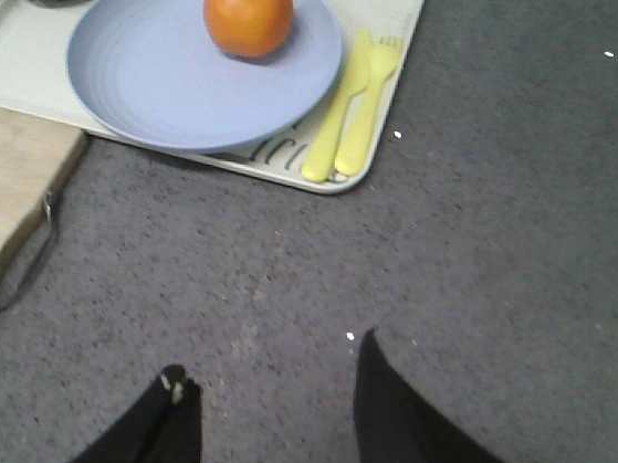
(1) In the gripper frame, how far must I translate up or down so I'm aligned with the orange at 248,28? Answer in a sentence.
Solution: The gripper's vertical error to the orange at 248,28, expressed in its own frame, is 85 millimetres up.
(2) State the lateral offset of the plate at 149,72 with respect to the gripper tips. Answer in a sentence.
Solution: The left-right offset of the plate at 149,72 with respect to the end effector is 104 millimetres left.
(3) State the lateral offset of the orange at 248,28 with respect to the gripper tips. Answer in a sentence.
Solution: The left-right offset of the orange at 248,28 with respect to the end effector is 17 millimetres left.
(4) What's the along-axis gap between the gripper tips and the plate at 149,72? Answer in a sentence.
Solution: To be level with the plate at 149,72, the gripper must still advance 401 millimetres.
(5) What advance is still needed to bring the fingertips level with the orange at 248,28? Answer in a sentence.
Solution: The axial distance from the jaws to the orange at 248,28 is 361 millimetres.
